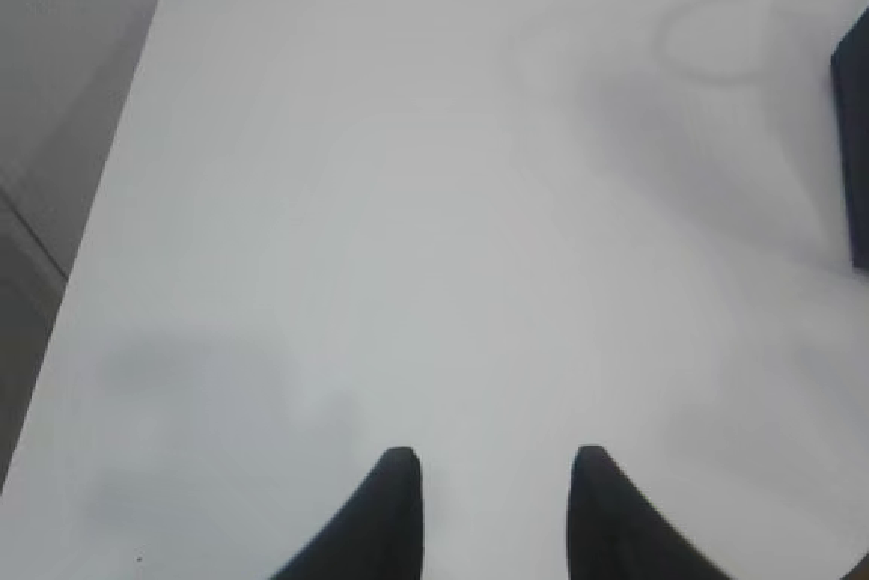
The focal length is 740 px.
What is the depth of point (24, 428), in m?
0.414
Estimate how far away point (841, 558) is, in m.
0.371
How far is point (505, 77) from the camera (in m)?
0.610
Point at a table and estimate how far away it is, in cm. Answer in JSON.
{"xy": [377, 270], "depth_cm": 48.4}
